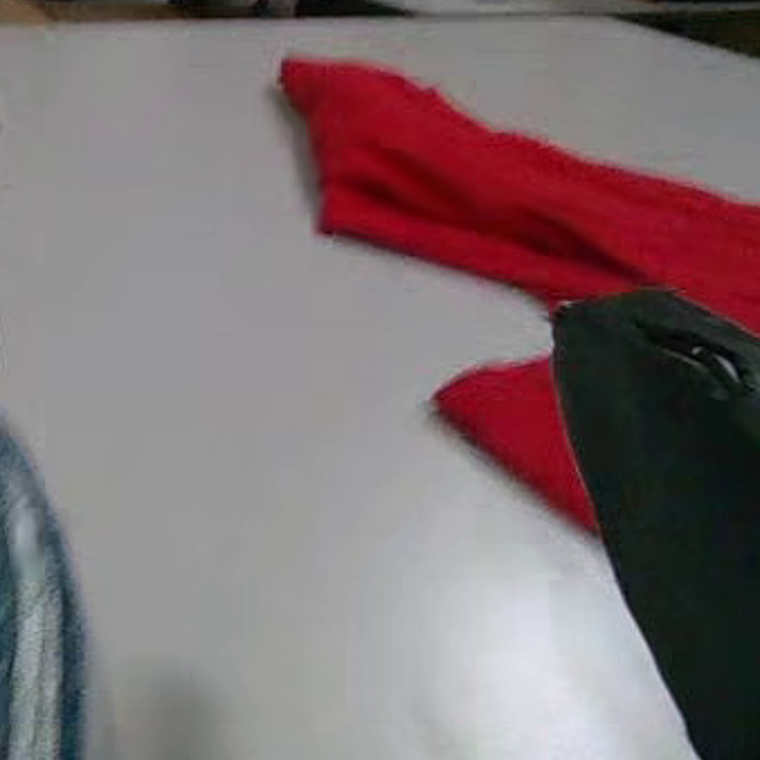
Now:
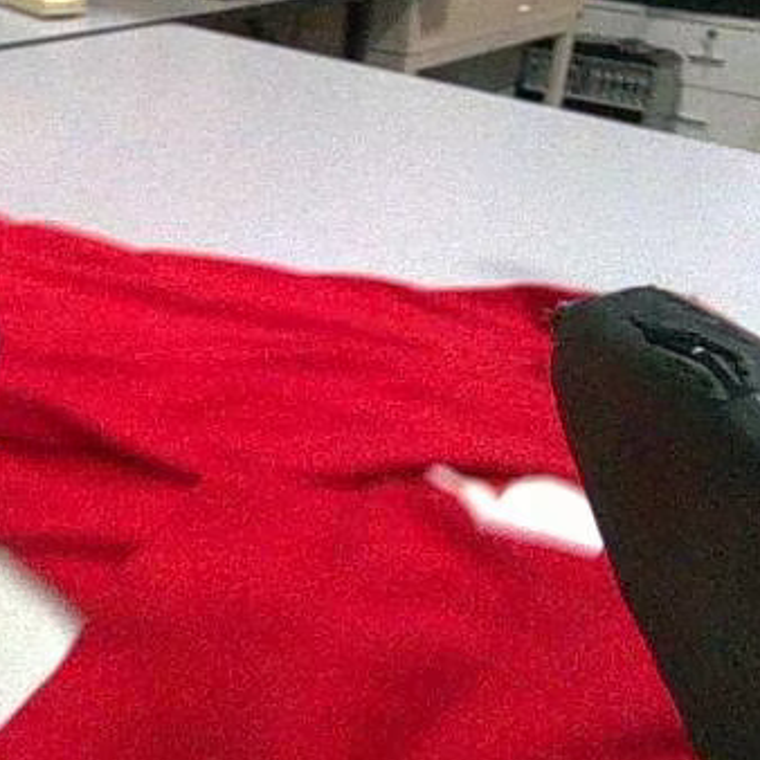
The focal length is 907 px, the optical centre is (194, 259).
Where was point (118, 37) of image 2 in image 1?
[552, 20]
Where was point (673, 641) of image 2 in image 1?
on the gripper
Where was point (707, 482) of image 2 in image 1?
on the gripper
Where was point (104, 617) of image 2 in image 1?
hidden
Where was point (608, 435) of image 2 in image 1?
on the gripper
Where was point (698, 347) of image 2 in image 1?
on the gripper
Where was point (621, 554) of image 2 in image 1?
on the gripper
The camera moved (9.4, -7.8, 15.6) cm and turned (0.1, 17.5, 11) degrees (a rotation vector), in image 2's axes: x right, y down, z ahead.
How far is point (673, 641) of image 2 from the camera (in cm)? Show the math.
Same point in image 1: it moves with the camera, so can't triangulate
Depth ≈ 7.8 cm
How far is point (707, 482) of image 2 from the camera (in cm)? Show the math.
Same point in image 1: it moves with the camera, so can't triangulate
Depth ≈ 7.2 cm
